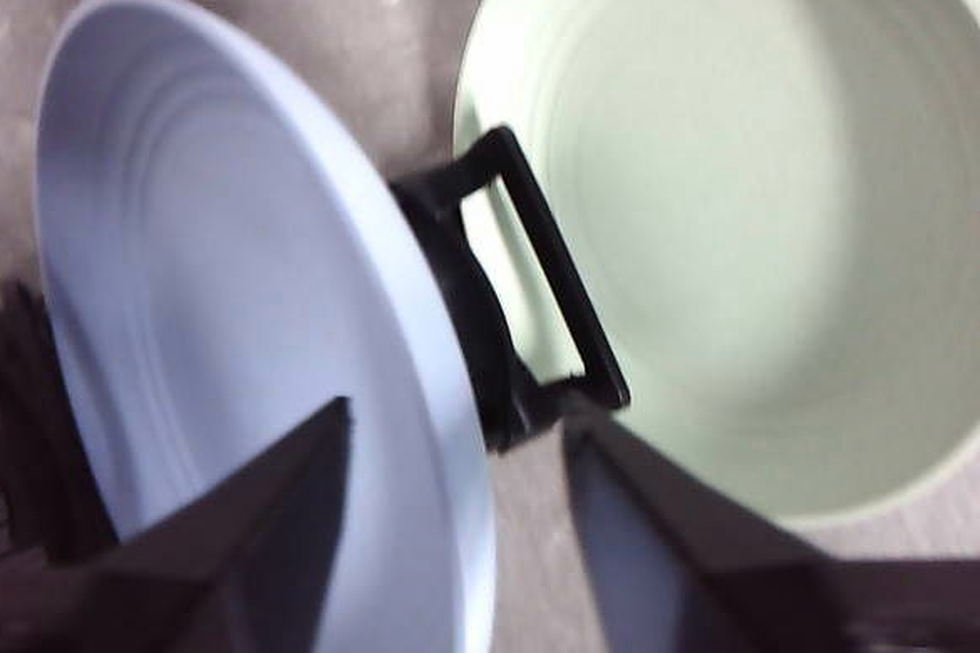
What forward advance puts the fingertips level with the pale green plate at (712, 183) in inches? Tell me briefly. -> 5.2 inches forward.
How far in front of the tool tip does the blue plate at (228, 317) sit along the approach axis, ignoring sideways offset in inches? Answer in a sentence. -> It's 3.6 inches.
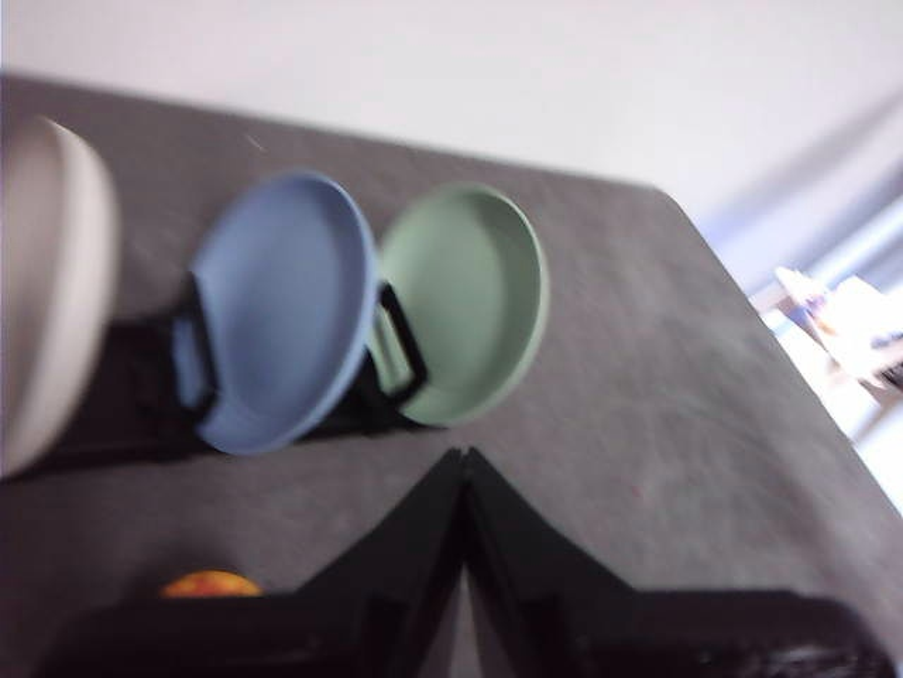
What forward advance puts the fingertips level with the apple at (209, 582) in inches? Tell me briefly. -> 7.7 inches forward.
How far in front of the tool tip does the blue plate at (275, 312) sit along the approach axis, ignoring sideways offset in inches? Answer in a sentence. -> It's 13.4 inches.
